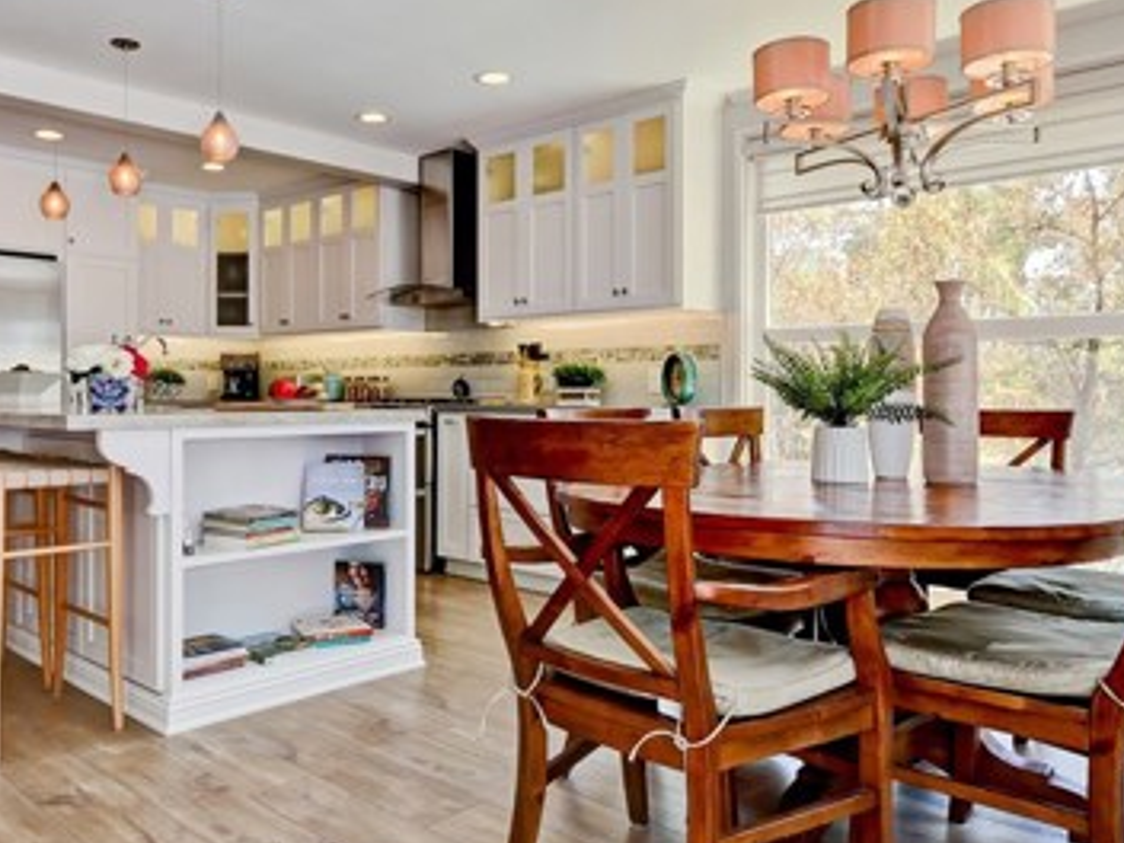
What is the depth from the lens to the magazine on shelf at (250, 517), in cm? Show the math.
Edges: (201, 519), (298, 519)
True size across the view ≈ 30.5 cm
Apparent size = 298 - 201 = 97 px
Focal length ≈ 950 px
Depth = focal length · true size / apparent size = 950 · 30.5 / 97 = 298.7 cm
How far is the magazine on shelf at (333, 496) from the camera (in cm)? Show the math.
Edges: (333, 460), (333, 532)
True size across the view ≈ 24.5 cm
Apparent size = 532 - 460 = 72 px
Depth = focal length · true size / apparent size = 950 · 24.5 / 72 = 323.3 cm
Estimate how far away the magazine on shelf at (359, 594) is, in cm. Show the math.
Edges: (370, 560), (370, 628)
True size across the view ≈ 24.1 cm
Apparent size = 628 - 560 = 68 px
Depth = focal length · true size / apparent size = 950 · 24.1 / 68 = 336.7 cm
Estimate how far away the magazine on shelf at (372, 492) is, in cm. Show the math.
Edges: (368, 453), (369, 528)
True size across the view ≈ 26.2 cm
Apparent size = √((369 - 368)² + (528 - 453)²) = 75 px
Depth = focal length · true size / apparent size = 950 · 26.2 / 75 = 331.9 cm
